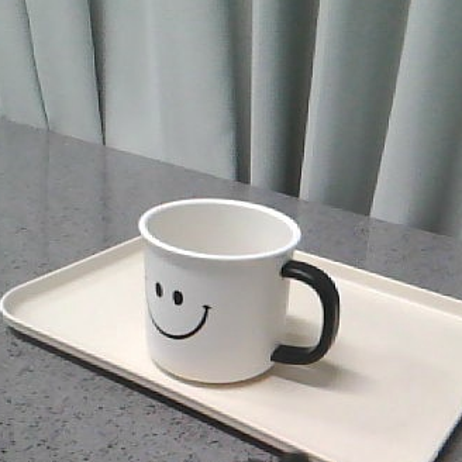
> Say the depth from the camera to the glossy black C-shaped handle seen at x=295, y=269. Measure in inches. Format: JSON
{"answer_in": 15.2}
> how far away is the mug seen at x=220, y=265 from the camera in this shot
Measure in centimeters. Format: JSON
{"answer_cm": 36.5}
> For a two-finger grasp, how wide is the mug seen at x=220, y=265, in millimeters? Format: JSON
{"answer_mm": 106}
